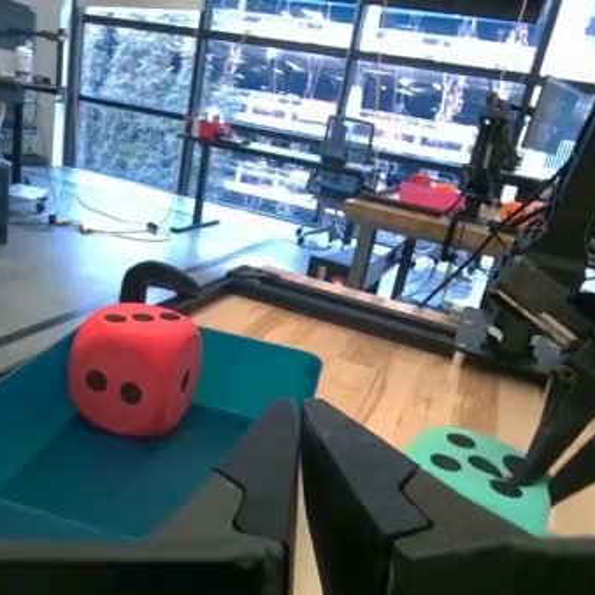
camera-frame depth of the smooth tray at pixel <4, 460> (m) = 0.354
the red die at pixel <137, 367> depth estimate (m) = 0.397
